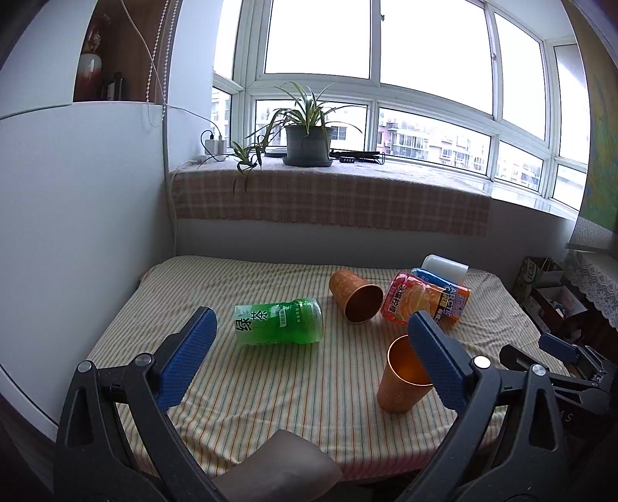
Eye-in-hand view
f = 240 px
Operator: At what distance from the camera does the spot at pixel (369, 370) appear? Report lengths in centimetres. No need to be exact. Say it as you would aloud.
Robot: Twenty-eight centimetres.
Operator: How far from the spot at pixel (232, 222) is the spot at pixel (369, 370)? Report lengths in centimetres. No need to be exact. Say it as you would aloud.
Robot: Forty-nine centimetres.
Operator: Tell me the distance between the camera and the spot at pixel (232, 222). Report lengths in centimetres. No need to be exact. Say it as you would aloud.
Robot: Sixty centimetres.
Operator: Is the spot at pixel (365, 107) set back farther from the camera than the spot at pixel (229, 275)? Return a boolean.
Robot: True
